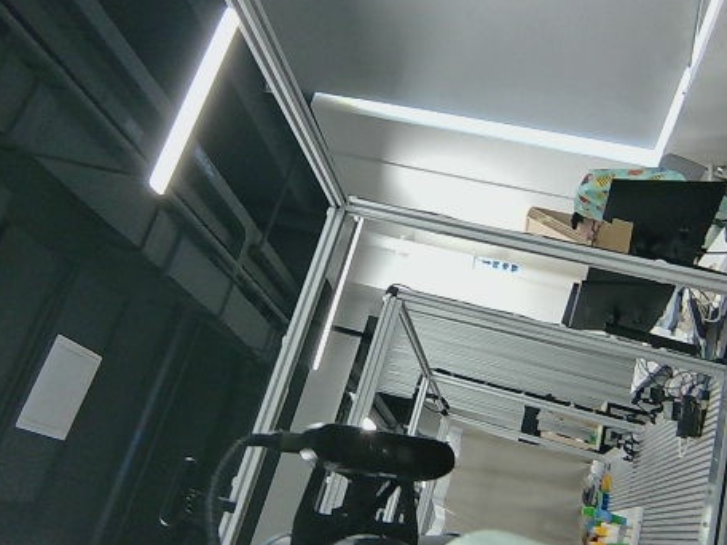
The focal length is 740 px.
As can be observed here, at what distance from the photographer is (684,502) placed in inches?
79.55

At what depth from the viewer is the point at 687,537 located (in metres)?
1.92

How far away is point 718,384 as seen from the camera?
1931 mm

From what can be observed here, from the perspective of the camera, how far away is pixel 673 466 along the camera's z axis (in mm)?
2243

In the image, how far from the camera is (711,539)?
1745mm

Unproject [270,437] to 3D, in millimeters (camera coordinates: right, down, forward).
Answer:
(-52, 92, 413)

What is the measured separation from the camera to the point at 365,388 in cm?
204.7

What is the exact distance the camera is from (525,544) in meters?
0.24

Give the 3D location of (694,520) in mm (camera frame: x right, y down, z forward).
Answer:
(861, 645, 1902)

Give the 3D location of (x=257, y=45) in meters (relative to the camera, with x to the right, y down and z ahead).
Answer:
(-0.149, -0.320, 1.031)

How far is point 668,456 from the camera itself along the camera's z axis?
235.0cm

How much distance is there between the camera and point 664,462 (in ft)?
7.84
